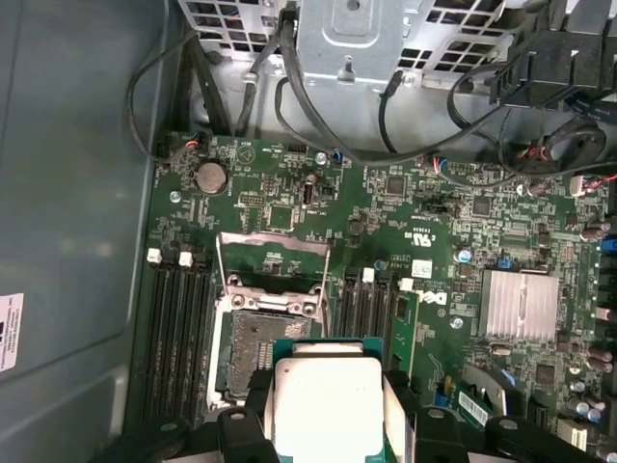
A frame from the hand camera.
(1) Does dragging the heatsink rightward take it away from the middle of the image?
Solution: yes
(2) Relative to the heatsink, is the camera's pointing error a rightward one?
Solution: no
